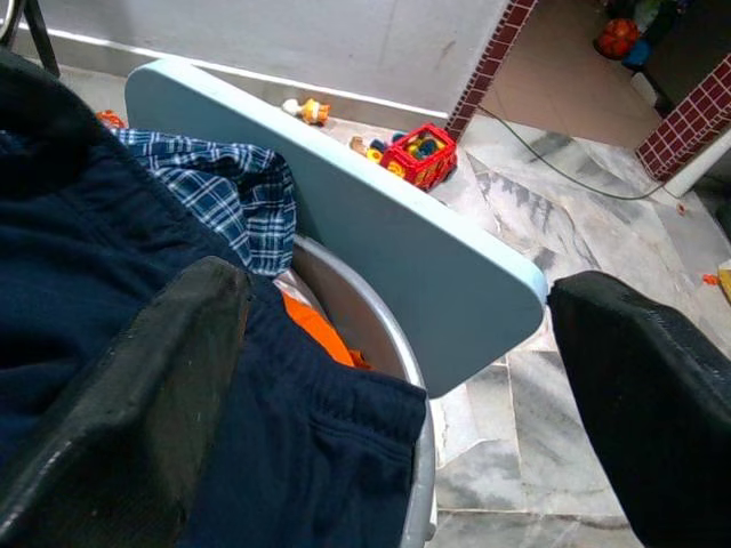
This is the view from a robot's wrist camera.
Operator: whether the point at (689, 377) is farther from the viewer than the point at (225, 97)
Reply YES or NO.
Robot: NO
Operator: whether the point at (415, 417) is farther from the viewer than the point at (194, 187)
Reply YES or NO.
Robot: NO
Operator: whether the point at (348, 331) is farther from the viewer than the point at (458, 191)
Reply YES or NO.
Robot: NO
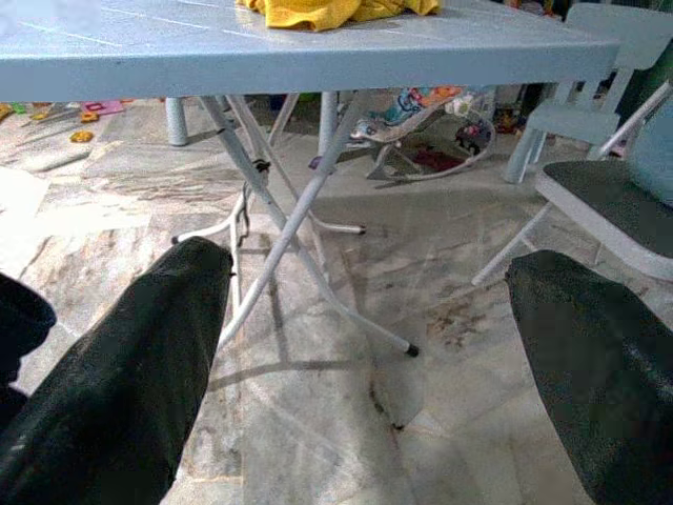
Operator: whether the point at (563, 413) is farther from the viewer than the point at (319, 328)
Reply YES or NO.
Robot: NO
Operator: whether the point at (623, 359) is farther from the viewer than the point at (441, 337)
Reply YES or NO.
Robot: NO
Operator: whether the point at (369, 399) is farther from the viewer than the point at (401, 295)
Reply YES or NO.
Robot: NO
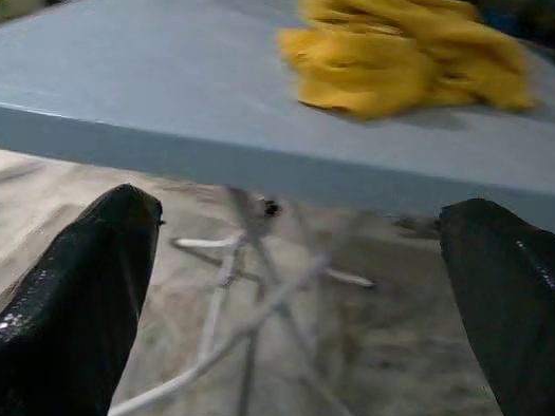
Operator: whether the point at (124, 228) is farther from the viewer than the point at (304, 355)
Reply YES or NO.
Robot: NO
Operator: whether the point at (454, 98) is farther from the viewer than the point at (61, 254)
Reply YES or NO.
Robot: YES
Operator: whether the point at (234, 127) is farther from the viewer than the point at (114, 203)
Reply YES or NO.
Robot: YES
